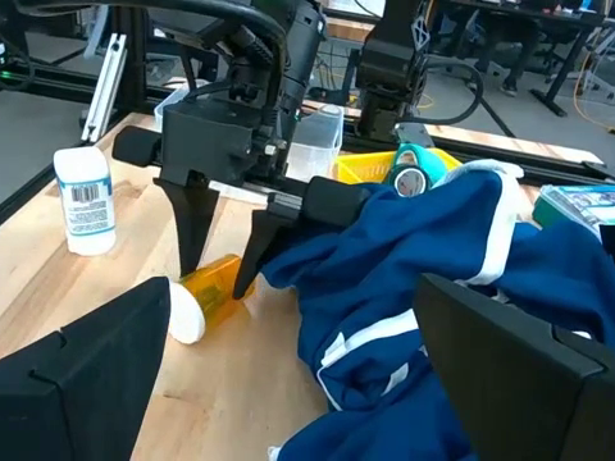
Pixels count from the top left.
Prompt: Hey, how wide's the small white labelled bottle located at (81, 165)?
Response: 3.7 cm

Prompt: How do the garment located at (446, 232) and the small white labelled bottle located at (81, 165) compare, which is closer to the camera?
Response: the garment

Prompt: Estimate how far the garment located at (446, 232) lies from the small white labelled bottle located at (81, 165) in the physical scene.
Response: 26.4 cm

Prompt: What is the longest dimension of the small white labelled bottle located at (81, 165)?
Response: 9.0 cm

